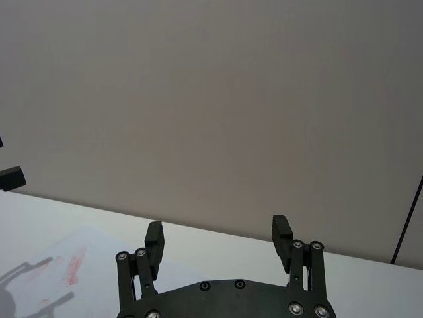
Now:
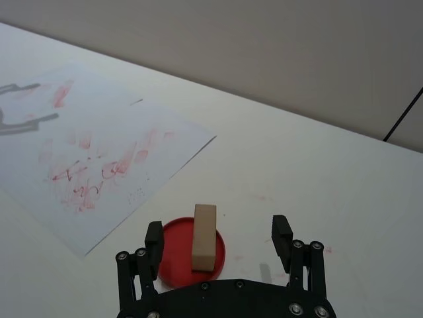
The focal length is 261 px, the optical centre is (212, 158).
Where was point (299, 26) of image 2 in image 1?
[290, 177]
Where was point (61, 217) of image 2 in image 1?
out of view
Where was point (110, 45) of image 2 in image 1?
[117, 202]
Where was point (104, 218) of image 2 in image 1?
out of view
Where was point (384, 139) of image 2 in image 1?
[391, 260]
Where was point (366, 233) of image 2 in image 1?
out of view
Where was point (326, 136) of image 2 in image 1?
[338, 268]
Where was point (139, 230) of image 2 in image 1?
out of view
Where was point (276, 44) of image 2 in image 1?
[272, 192]
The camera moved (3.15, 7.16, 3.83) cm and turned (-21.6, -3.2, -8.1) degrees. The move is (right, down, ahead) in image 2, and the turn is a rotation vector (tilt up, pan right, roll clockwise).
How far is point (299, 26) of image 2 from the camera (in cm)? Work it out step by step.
Same point in image 1: (290, 177)
Lens distortion: small
Without the rotation = (290, 177) rotated by (21.6, 3.2, 8.1) degrees = (313, 89)
Shift in y = 89 - 26 = 63 px
Pixels from centre = 89 - 158 = -69 px
Depth = (focal length × move down - pixels from centre × move ahead) / shift = (261 × 7.16 - (-69) × 3.83) / 63 = (1868.76 - (-264.27)) / 63 = 2133.03 / 63 = 33.9 cm
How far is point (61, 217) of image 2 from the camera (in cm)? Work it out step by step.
Same point in image 1: out of view, so can't triangulate
Estimated depth ≈ 24.8 cm
